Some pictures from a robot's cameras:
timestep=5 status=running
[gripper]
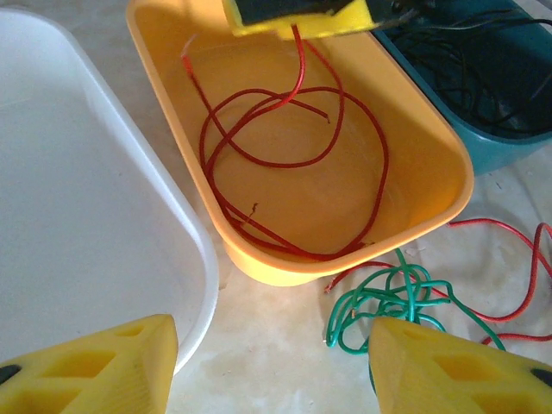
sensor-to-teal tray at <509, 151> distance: 22 cm
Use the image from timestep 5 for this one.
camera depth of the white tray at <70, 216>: 21 cm
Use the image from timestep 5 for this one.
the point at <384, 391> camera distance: 8 cm
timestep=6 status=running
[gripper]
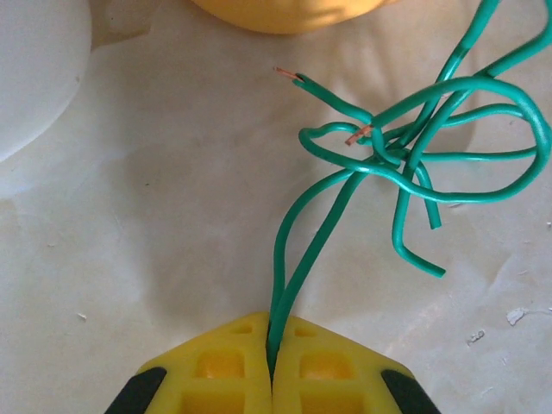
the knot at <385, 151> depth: 9 cm
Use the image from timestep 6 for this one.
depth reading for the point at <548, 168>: 12 cm
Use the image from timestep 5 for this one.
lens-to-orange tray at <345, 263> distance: 16 cm
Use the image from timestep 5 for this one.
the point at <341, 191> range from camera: 26 cm
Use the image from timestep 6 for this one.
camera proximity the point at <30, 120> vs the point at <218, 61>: The point at <30, 120>
